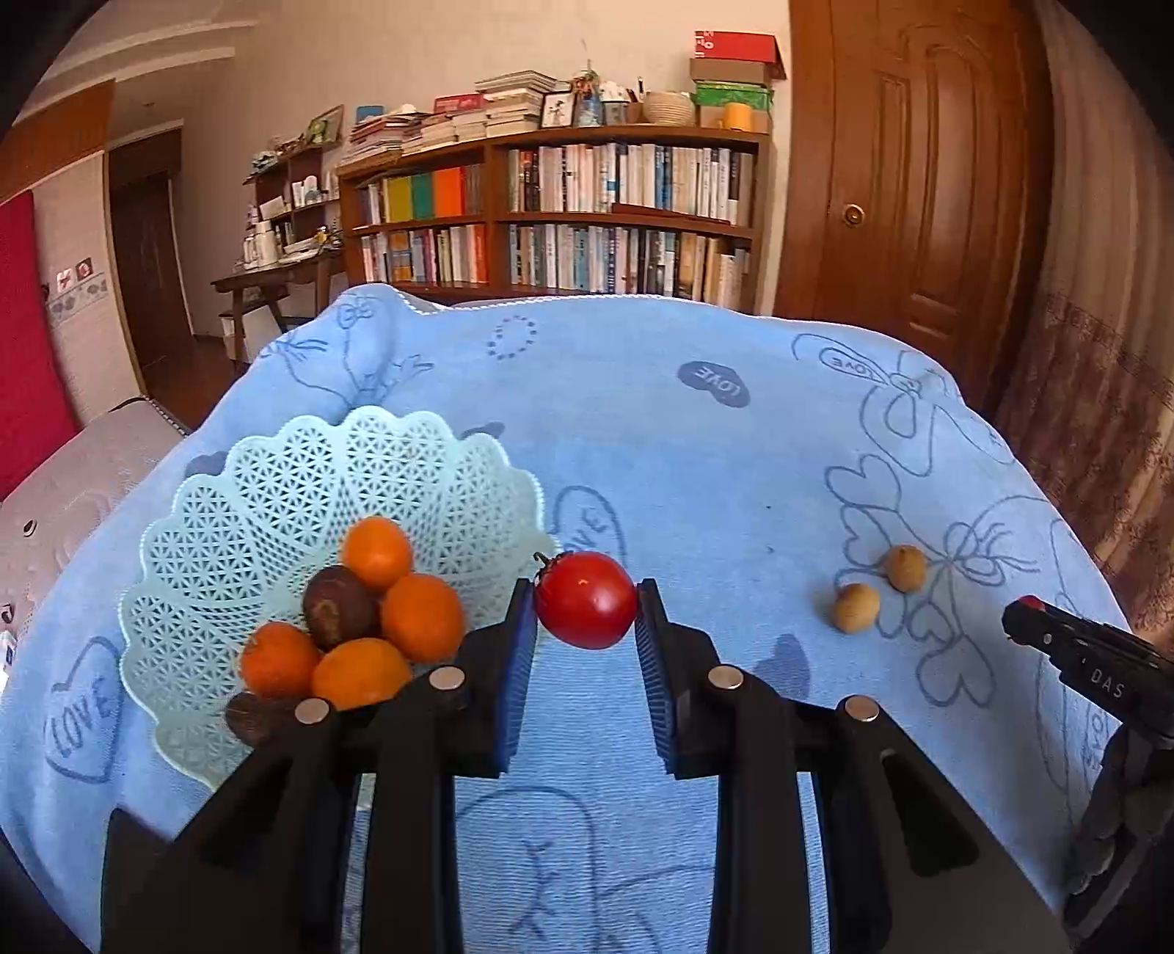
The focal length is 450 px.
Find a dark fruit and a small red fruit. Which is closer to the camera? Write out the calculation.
Dark fruit: at (340, 610), depth ~ 16.9 cm
Small red fruit: at (585, 597), depth ~ 10.9 cm
Comparison: 10.9 < 16.9
Closer to the camera: small red fruit
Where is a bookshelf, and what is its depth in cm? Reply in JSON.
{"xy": [629, 220], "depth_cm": 108.5}
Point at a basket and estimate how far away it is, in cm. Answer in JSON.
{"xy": [246, 534], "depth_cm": 20.4}
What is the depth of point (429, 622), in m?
0.17
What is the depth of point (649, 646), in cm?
9.3
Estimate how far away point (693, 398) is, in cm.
36.8
